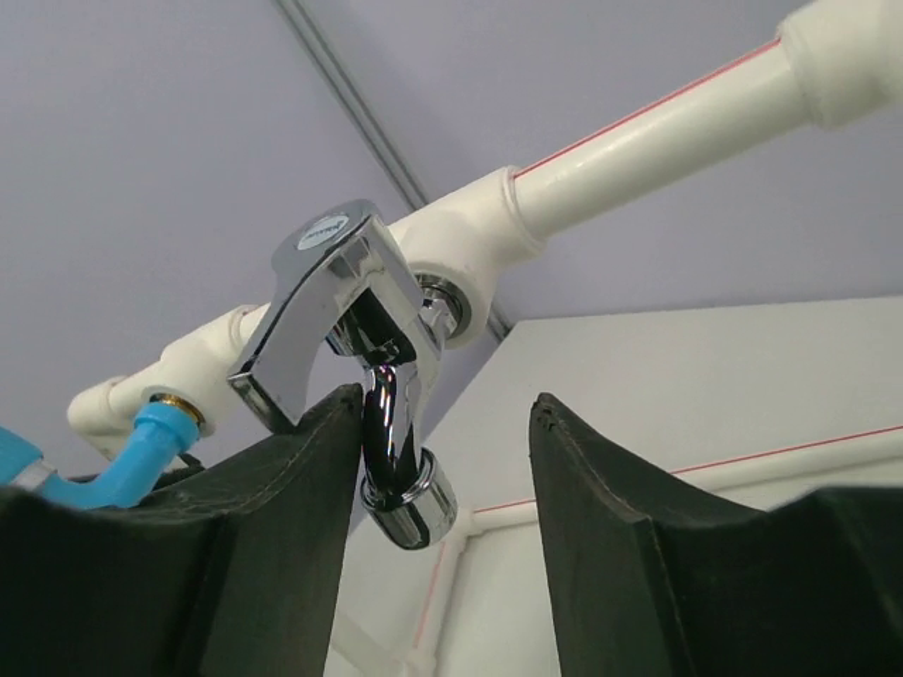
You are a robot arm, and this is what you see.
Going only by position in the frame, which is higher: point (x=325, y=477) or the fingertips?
the fingertips
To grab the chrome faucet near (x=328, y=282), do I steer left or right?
left
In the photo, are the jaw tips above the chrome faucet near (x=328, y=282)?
no
